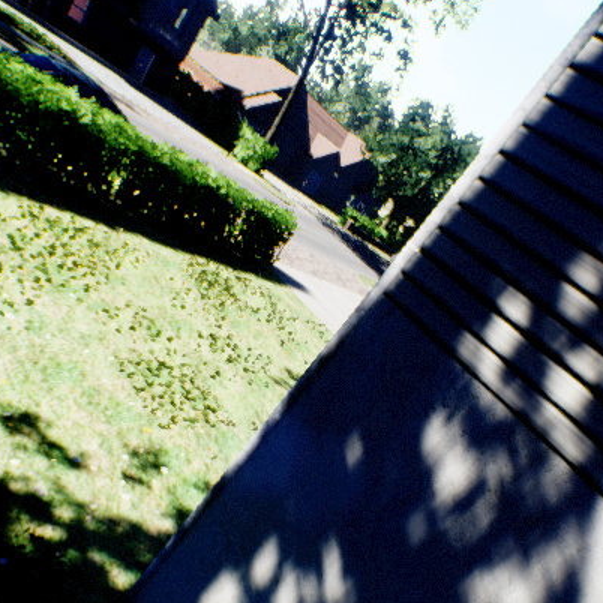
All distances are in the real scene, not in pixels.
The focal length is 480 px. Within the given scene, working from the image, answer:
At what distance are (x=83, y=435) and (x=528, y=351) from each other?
15.7 ft

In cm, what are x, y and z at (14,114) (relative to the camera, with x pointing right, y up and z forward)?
(-593, 376, 1053)

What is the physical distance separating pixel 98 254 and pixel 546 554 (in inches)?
360

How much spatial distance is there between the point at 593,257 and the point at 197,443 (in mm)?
5392

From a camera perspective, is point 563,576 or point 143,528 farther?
point 143,528

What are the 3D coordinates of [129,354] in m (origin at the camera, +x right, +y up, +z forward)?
(-2.61, -0.84, 7.25)

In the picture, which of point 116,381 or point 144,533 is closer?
point 144,533

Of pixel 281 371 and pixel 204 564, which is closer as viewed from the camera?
pixel 204 564

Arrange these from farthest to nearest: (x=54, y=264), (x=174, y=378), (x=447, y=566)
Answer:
1. (x=54, y=264)
2. (x=174, y=378)
3. (x=447, y=566)

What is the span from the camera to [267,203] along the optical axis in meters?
16.1

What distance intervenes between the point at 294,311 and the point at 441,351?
38.8 feet

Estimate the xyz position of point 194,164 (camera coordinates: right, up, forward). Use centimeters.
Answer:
(-291, 361, 1362)

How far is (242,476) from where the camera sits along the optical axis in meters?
3.43

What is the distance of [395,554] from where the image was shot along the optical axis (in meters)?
2.68

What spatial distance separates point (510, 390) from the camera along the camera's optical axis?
2.51 metres

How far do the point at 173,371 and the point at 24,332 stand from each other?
2182 millimetres

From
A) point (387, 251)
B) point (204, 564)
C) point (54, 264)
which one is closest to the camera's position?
point (204, 564)

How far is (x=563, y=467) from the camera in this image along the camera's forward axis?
2298 mm

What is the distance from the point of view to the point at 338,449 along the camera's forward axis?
9.92 ft

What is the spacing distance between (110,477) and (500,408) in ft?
13.9

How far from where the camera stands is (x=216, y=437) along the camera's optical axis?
6815 mm

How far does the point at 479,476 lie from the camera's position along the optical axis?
2508 millimetres

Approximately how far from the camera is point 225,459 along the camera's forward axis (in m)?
6.50
